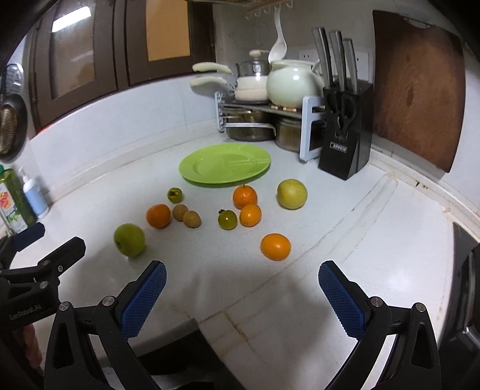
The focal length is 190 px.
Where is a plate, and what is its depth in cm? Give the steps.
Position in the image: (224, 164)
Opposite edges: (178, 170), (271, 159)
Size in the image = √((271 − 178)² + (170 − 159)²) = 94 px
Physical size ≈ 21.8 cm
Distance from the camera = focal length × physical size / size in the image = 190 × 21.8 / 94 = 44.1 cm
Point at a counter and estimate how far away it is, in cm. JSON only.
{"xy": [375, 255], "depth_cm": 21.1}
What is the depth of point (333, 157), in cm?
37.3
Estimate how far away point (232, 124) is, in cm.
52.1
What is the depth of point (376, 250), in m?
0.217
